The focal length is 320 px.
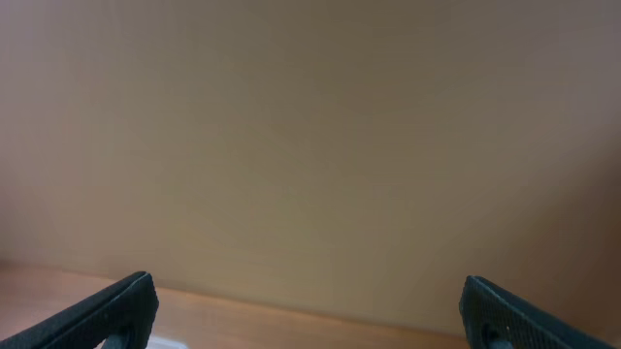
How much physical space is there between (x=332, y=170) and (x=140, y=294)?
1.586 feet

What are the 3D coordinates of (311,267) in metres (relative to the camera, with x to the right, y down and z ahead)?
(0.009, 0.204, 0.684)

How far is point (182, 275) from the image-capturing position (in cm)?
76.9

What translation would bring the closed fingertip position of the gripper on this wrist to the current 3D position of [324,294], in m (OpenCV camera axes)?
(0.039, 0.242, 0.623)

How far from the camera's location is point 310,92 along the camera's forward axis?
49.6 cm

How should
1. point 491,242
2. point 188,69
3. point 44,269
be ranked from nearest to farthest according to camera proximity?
1. point 188,69
2. point 491,242
3. point 44,269

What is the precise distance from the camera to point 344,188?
573 mm

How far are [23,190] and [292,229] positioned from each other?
0.62m

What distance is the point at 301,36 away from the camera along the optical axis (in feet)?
1.50

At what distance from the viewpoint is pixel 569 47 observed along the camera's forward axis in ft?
1.35

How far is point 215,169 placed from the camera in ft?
1.97

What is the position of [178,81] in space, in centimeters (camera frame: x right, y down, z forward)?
(-21.6, -15.3, 52.3)

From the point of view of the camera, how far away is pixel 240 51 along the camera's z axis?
1.579 feet

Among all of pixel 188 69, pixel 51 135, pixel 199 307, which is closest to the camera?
pixel 188 69

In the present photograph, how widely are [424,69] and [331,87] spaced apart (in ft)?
0.45

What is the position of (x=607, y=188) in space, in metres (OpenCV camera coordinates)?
(0.476, 0.024, 0.495)

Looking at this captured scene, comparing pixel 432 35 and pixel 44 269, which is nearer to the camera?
pixel 432 35

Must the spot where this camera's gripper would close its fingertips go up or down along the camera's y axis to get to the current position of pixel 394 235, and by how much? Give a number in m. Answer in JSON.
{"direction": "down", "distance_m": 0.085}

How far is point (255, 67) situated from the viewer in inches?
19.26

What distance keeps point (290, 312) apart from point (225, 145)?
17.38 inches

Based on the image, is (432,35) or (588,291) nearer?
(432,35)

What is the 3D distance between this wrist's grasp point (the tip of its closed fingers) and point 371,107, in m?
0.43

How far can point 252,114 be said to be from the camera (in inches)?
20.94

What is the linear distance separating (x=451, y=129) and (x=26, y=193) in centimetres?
90.2

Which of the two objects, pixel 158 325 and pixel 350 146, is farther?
pixel 158 325

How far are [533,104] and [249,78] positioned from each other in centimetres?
42.5

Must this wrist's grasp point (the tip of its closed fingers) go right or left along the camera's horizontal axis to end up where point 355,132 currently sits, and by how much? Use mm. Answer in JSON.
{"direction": "right", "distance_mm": 79}
